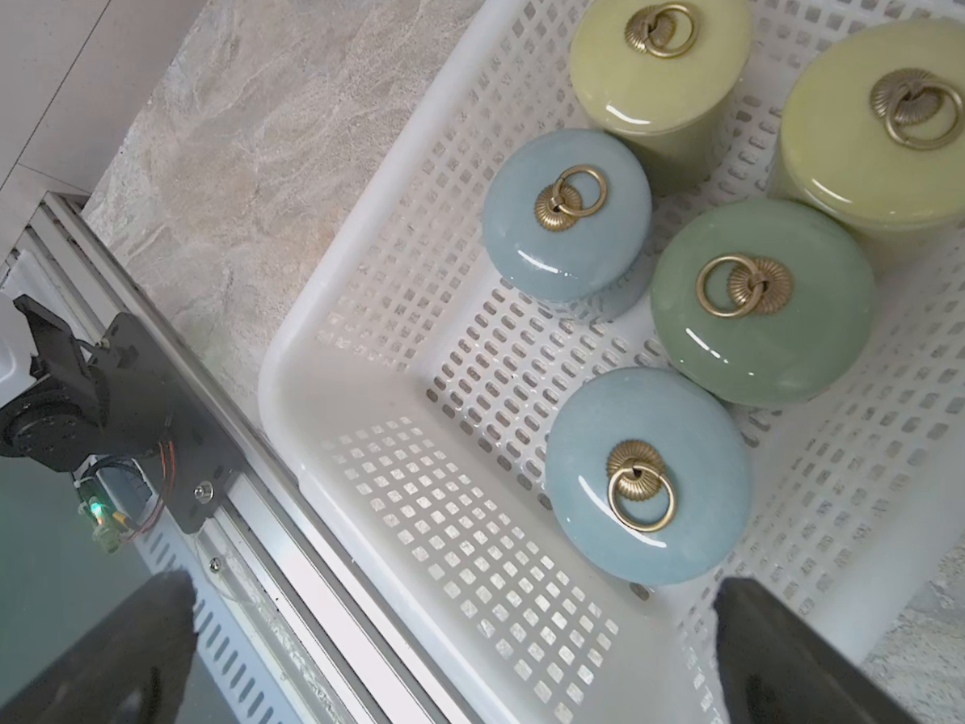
Laterally, the yellow canister located at 913,109 lies away from the gripper tips by 17 cm to the right.
Moving straight along its axis, the tool tip reaches the level of the basket located at 418,378 after 25 cm.
Compared with the fingertips, the basket located at 418,378 sits off to the side by 3 cm to the left.
Measured at the fingertips, my distance to the green jar located at 762,281 is 17 cm.
